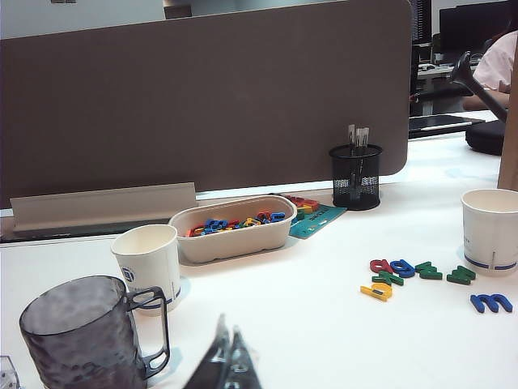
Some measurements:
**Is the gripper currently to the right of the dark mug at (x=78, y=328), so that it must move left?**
yes

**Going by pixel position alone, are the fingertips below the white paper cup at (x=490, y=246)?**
yes

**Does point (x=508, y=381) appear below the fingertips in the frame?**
yes

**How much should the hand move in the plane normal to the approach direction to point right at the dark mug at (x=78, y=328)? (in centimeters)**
left: 12.2 cm, down: 13.3 cm

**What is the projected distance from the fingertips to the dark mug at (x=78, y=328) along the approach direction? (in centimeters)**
about 10.6 cm

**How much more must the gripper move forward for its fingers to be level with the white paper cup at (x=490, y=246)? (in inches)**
about 10.5 in

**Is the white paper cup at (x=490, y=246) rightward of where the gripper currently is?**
yes

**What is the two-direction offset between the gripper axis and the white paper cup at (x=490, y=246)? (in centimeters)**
right: 25.8 cm, down: 18.7 cm

